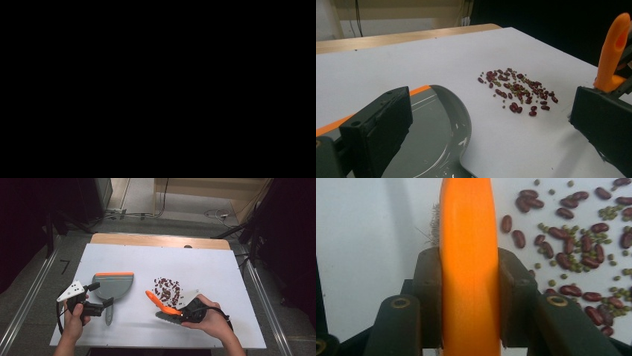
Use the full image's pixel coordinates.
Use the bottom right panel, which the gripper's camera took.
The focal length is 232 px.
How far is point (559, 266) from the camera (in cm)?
19.1
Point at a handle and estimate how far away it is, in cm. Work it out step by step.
Location: (469, 274)
Edge pixels: (442, 269), (498, 269)
Size in pixels = 498 − 442 = 56 px
True size ≈ 2.2 cm
Depth = focal length × true size / size in pixels = 232 × 2.2 / 56 = 9.1 cm
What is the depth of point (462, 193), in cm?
8.2
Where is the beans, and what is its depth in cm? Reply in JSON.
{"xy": [601, 252], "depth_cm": 19.2}
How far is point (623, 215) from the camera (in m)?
0.204
